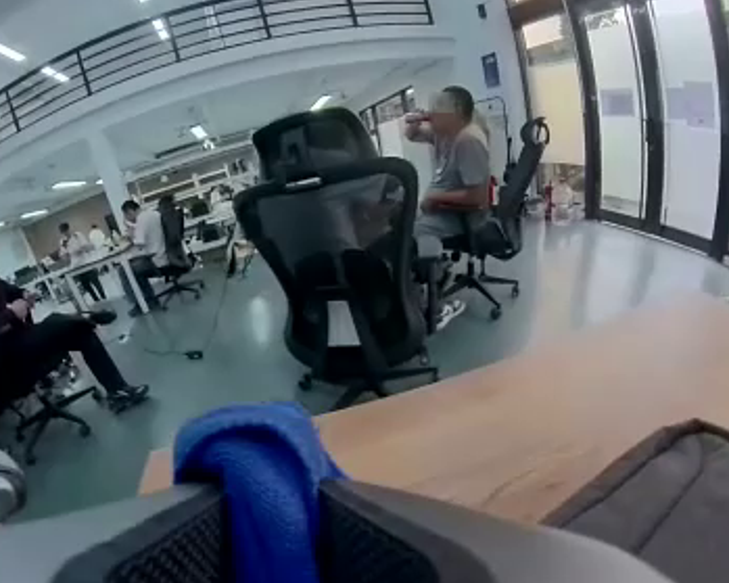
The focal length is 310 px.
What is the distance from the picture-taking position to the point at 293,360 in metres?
1.829

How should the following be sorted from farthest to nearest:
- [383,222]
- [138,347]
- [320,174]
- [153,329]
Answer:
[153,329] > [138,347] > [383,222] > [320,174]

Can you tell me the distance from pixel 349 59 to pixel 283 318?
4.072 meters

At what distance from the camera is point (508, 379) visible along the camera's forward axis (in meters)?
0.402

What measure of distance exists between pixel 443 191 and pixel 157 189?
16.772 ft

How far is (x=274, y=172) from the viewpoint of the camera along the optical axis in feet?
2.603

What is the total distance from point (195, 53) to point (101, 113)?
5.276 feet

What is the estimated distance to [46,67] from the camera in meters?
2.452

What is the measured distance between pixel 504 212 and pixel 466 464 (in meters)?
1.933

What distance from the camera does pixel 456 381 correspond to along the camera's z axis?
41.1 cm

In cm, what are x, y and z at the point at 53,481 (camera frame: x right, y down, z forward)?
(-152.2, 97.1, 91.2)

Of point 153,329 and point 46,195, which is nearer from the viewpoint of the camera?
point 153,329

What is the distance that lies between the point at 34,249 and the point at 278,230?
6415 mm

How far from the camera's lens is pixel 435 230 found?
1.893 m

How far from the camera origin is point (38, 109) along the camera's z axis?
105.08 inches

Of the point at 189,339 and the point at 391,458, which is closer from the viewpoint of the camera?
the point at 391,458

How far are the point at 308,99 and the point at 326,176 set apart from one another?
6.175 meters

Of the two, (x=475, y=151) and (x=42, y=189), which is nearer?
(x=475, y=151)

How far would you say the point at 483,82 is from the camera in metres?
4.310

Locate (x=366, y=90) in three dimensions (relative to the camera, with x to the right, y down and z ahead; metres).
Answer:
(0.218, -4.048, 6.054)

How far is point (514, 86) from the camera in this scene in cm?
405.1

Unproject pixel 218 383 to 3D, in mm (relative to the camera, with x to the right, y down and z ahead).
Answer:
(-843, 543, 1660)

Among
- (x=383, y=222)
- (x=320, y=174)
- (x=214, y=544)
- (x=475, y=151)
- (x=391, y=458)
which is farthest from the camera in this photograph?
(x=475, y=151)
